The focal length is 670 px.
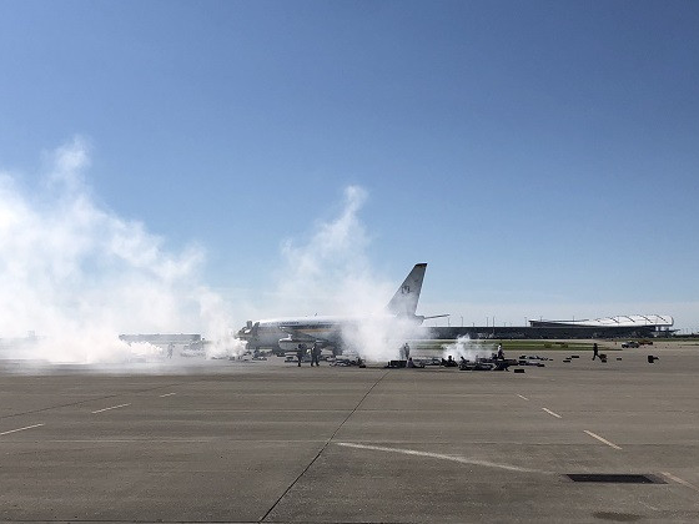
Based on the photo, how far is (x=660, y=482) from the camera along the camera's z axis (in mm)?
12071

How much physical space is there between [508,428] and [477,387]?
53.4 ft

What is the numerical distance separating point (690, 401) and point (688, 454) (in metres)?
14.1

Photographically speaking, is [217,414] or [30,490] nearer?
[30,490]

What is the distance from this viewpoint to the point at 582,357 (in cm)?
8095

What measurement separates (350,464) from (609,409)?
14.1m

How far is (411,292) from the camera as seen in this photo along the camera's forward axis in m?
80.0

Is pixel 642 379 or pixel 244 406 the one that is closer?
pixel 244 406

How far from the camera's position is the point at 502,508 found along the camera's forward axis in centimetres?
1016

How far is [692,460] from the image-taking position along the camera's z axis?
46.7 ft

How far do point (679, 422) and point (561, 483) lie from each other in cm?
1079

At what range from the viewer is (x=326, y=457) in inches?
571

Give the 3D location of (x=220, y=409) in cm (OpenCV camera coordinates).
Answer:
(-469, 537, 2422)

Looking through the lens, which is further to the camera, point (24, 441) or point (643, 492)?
point (24, 441)

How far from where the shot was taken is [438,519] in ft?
31.1

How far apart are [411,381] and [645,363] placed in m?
33.5

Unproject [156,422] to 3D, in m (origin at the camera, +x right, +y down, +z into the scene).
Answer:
(-5.96, 4.96, 20.57)

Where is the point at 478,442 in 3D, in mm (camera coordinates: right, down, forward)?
(3161, 4430, 16659)

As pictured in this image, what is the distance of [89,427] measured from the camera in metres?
19.5

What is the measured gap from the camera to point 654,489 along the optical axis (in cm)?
1147

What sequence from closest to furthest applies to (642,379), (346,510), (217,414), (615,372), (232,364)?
(346,510) → (217,414) → (642,379) → (615,372) → (232,364)

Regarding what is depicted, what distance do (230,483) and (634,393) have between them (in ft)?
81.0

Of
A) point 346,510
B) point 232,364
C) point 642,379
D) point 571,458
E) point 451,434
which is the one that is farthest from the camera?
point 232,364
